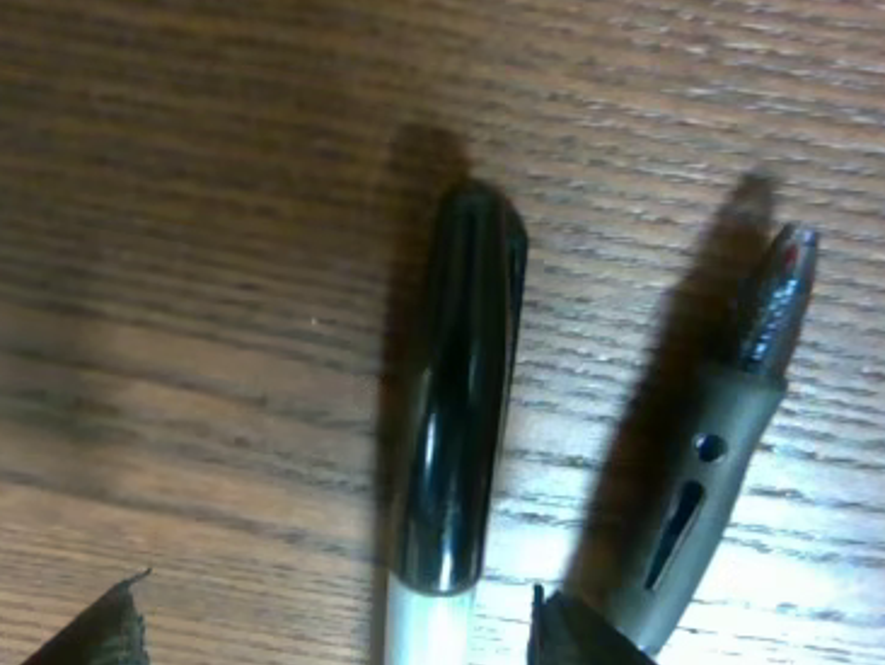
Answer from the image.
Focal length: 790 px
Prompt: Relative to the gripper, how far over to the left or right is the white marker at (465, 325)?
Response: 14 mm right

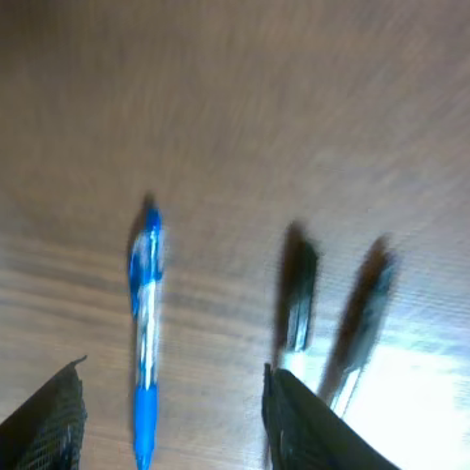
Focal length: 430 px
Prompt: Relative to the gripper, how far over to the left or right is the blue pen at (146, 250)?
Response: 14 mm left

